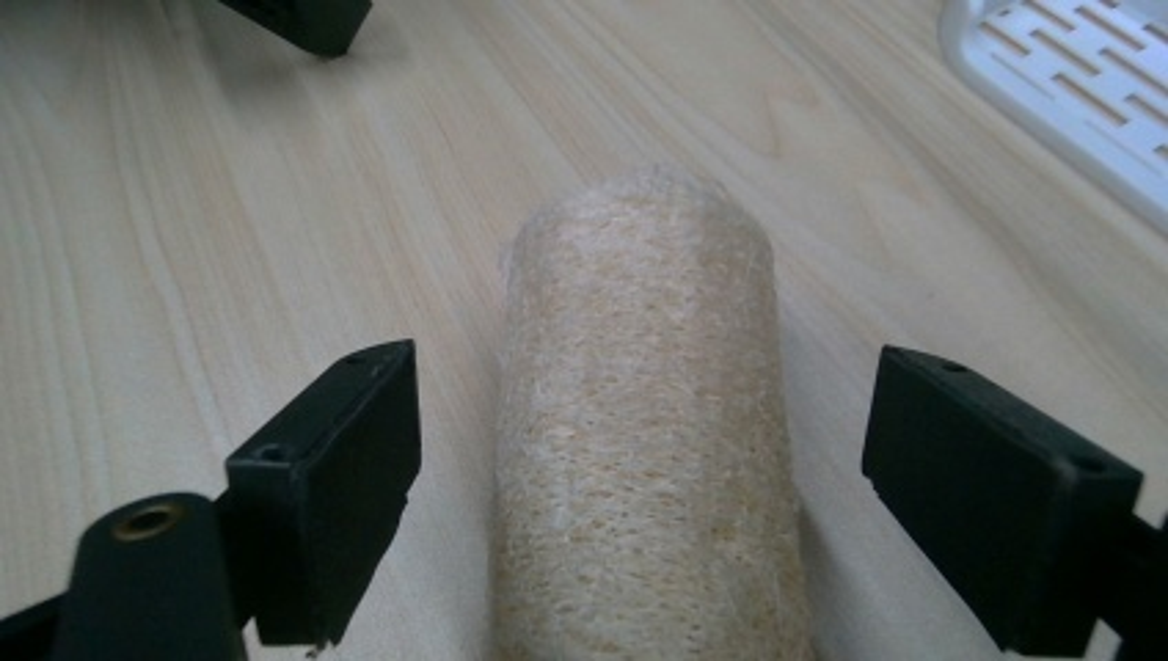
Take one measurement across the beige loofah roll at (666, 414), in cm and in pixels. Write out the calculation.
Physical size ≈ 4.3 cm
Opposite edges: (502, 414), (780, 414)
Size in pixels = 780 - 502 = 278 px
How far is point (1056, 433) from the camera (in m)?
0.068
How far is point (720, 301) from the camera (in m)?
0.091
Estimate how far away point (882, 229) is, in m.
0.149
